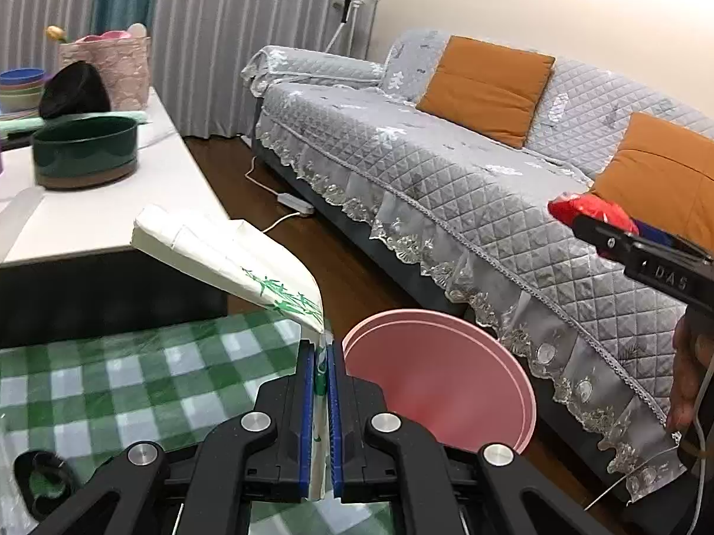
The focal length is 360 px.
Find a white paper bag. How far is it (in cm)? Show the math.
Location: (228, 253)
Opposite edges: (143, 209), (322, 304)
Size in pixels = √((322 − 143)² + (304 − 209)²) = 203 px
Physical size ≈ 6.8 cm
Distance = focal length × physical size / size in pixels = 360 × 6.8 / 203 = 12.1 cm
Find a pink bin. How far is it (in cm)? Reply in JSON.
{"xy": [446, 383], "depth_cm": 50.0}
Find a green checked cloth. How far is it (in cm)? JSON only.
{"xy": [86, 383], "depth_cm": 25.2}
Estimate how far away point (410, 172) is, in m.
0.820
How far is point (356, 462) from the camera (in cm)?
7.0
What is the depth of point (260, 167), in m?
1.703
